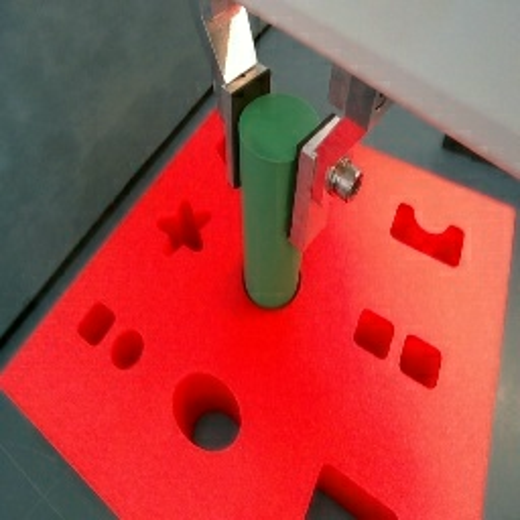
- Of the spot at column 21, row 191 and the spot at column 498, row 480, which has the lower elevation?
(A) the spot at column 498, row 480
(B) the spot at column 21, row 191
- A
